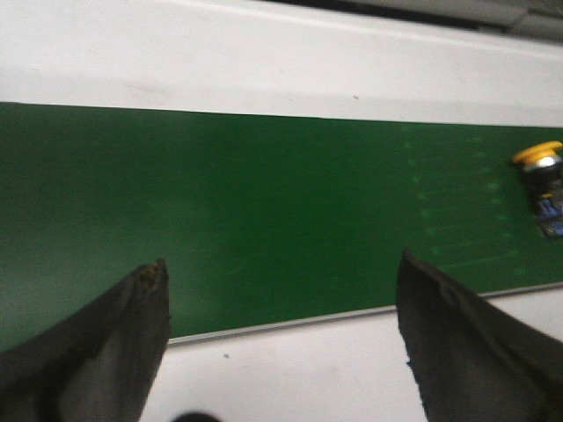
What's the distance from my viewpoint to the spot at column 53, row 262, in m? 0.239
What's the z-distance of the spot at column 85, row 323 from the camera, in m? 0.081
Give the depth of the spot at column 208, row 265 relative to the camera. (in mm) 267
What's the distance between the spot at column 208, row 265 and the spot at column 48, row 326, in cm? 9.0
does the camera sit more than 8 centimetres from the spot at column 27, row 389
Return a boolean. false
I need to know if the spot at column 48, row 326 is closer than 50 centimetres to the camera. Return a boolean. true
